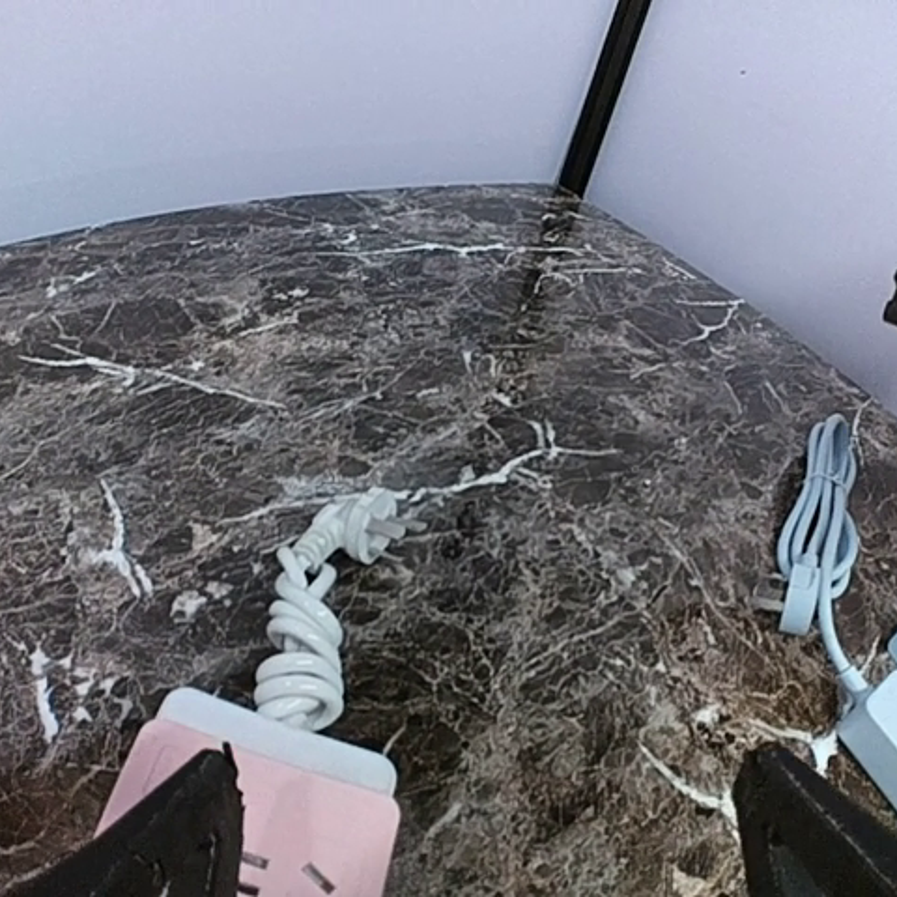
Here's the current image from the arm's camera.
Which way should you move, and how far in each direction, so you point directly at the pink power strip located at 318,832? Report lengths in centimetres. The planar move that aligns the end effector with the pink power strip located at 318,832 is 3.6 cm left and 2.8 cm down.
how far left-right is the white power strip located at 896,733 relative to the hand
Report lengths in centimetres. To line the gripper up with the white power strip located at 896,733, it needs to move 18.7 cm right.
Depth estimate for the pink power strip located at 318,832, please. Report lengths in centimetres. The z-distance from the camera to the pink power strip located at 318,832 is 11.0 cm.
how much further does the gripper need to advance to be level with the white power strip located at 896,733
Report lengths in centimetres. In the gripper's forward direction, the gap from the tips to the white power strip located at 896,733 measures 9.9 cm.
